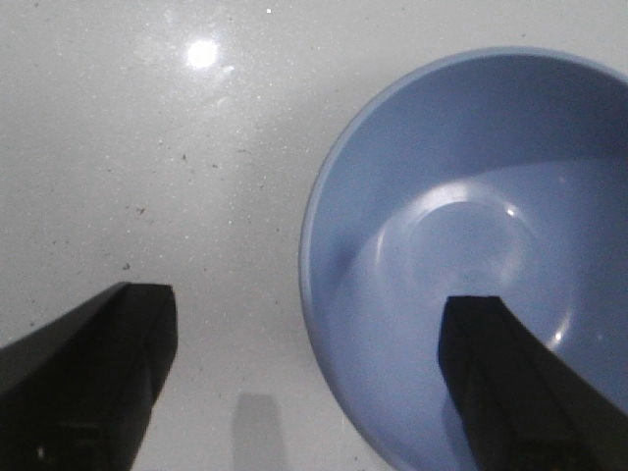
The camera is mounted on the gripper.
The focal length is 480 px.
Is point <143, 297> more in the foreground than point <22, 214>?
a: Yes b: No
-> a
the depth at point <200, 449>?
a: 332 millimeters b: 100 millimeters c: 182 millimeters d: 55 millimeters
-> c
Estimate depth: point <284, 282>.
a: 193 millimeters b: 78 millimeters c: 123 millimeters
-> a
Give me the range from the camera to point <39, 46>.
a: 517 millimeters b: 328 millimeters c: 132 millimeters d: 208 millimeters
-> d
